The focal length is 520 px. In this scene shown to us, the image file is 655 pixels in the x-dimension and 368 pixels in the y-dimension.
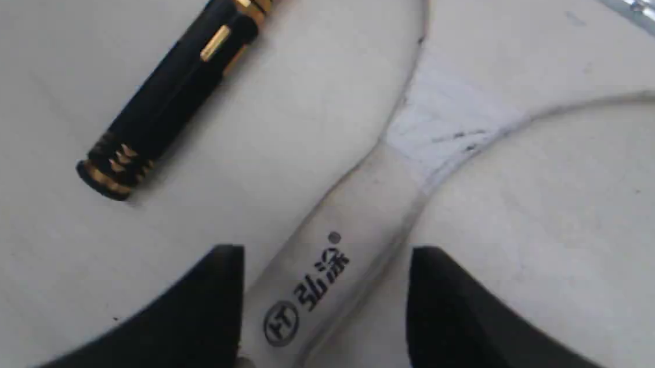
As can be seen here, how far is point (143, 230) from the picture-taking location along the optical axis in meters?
0.163

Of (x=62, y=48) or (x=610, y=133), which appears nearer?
(x=610, y=133)

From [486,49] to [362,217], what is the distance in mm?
60

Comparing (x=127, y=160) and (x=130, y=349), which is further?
(x=127, y=160)

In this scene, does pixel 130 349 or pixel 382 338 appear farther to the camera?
pixel 382 338

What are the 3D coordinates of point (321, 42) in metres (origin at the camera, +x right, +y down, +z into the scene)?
(-0.002, -0.043, 0.157)

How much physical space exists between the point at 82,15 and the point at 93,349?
0.135 m

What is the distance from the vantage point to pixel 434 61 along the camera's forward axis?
0.497 feet

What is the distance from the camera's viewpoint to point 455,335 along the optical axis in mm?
88

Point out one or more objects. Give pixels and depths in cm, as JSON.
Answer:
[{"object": "paintbrush", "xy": [362, 206], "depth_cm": 15.2}]

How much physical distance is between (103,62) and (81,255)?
0.063 metres

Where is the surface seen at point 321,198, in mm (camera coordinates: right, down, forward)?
(-2, 4, 155)

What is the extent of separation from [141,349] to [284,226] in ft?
0.280

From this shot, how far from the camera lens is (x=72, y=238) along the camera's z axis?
0.545 ft

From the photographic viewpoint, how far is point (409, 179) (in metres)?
0.151

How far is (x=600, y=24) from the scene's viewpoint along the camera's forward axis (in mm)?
146

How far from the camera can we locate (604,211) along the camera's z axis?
143 millimetres

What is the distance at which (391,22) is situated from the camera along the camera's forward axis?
0.154 metres
